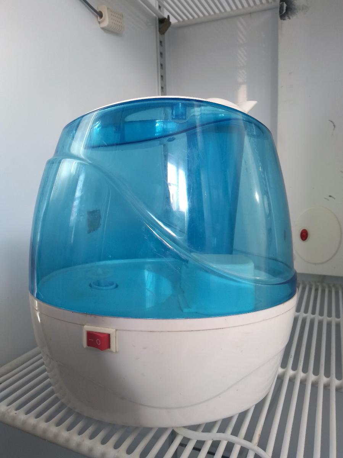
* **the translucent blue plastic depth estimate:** 40.7 centimetres
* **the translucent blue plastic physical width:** 20.9 centimetres
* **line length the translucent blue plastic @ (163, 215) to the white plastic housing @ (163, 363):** 11.5 centimetres
